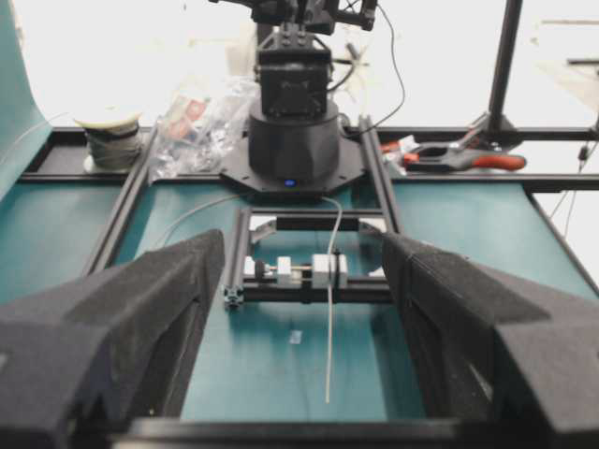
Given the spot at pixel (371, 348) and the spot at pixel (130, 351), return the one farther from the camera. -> The spot at pixel (371, 348)
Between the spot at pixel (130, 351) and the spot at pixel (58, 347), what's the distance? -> 1.4 cm
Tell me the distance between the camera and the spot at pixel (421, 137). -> 96.8 cm
